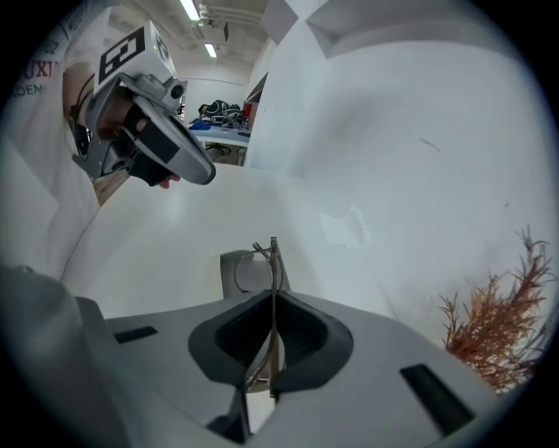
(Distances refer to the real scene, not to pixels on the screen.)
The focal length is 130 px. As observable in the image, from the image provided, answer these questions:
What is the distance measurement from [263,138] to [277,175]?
285 millimetres

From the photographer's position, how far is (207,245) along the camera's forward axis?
0.201 m

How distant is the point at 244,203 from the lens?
0.308m

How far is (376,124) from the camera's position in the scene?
0.774ft

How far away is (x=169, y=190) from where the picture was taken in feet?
0.864

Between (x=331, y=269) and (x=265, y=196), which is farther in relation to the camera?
(x=265, y=196)

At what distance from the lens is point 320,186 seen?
0.443 m

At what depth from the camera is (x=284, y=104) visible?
1.628 ft

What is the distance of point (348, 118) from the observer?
313 millimetres

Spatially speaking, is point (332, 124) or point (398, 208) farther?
point (332, 124)

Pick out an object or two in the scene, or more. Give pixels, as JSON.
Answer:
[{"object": "open grey glasses case", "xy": [226, 269]}]

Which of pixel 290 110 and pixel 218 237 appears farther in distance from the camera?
pixel 290 110

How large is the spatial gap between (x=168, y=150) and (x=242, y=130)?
4.984ft

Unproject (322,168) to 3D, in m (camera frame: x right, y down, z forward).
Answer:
(0.158, -0.199, 0.434)

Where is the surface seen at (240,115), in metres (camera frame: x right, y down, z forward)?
(-0.444, -1.287, 1.275)

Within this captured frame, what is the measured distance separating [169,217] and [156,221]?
25 millimetres

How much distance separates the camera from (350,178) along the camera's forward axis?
327mm

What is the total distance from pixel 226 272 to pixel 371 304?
0.271m
